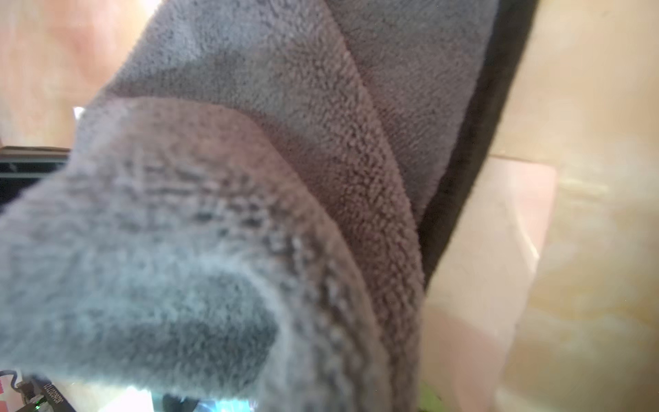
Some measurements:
In this image, the depth of the surface at x=242, y=95 is roughly 72mm.
The z-distance from the camera to the surface at x=484, y=60 is 69mm.
By my estimate, the surface at x=561, y=144 is 65mm from the camera.
From where the picture was taken, the surface at x=540, y=315 is about 74mm away.
The surface at x=484, y=187 is at a depth of 74mm.
